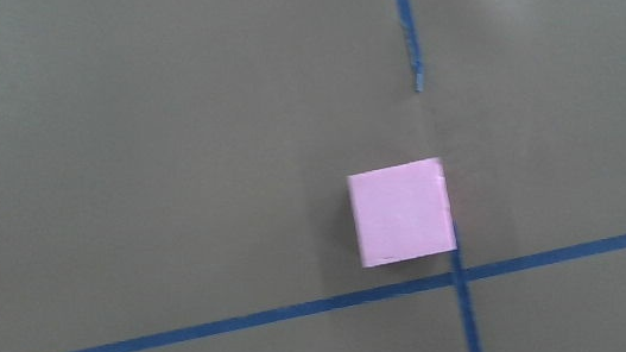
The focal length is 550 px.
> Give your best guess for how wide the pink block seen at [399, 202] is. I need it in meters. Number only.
0.06
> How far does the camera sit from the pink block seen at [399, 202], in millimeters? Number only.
364
